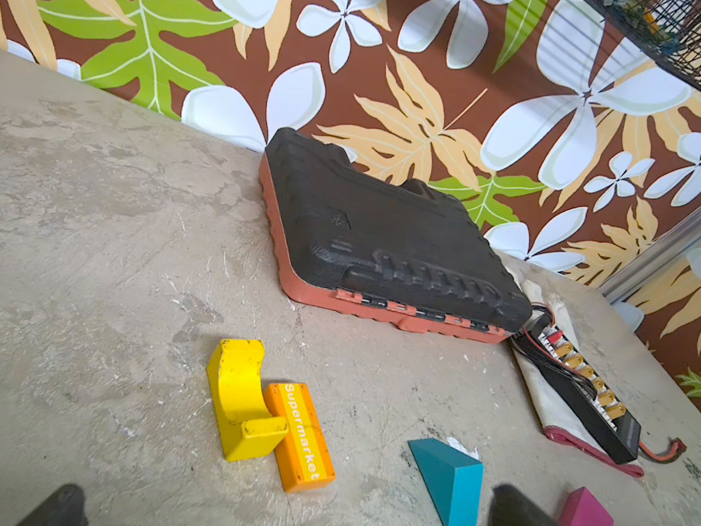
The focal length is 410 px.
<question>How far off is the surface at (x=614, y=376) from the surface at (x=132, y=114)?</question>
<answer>66.1 cm</answer>
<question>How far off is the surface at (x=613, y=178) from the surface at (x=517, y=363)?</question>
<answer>39.3 cm</answer>
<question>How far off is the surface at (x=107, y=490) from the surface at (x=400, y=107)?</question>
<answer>48.9 cm</answer>
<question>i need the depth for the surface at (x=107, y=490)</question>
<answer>The surface at (x=107, y=490) sits about 17.1 cm away.</answer>
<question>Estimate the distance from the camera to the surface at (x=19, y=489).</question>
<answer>That's 15.1 cm.</answer>
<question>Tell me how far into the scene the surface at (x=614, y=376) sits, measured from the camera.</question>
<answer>The surface at (x=614, y=376) sits about 59.5 cm away.</answer>
